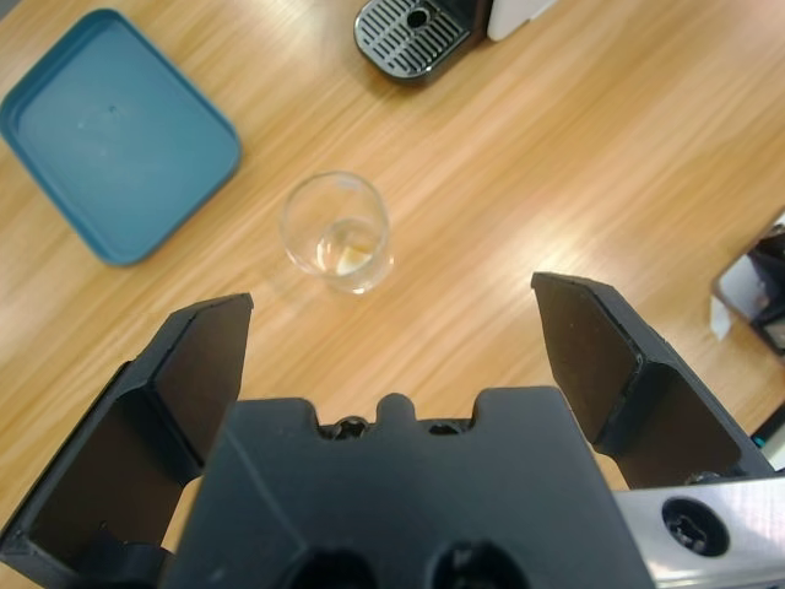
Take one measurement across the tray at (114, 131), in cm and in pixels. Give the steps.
Physical span ≈ 16.9 cm
Edge pixels: (52, 200), (180, 73)
Span in pixels = √((180 - 52)² + (200 - 73)²) = 180 px
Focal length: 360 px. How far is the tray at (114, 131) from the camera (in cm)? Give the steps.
Distance from the camera = focal length · physical span / span in pixels = 360 · 16.9 / 180 = 33.8 cm
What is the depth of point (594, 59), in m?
0.316
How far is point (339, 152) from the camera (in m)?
0.325
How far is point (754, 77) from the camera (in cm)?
30.5
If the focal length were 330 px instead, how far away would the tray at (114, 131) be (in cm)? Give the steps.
Distance from the camera = focal length · physical span / span in pixels = 330 · 16.9 / 180 = 31.0 cm
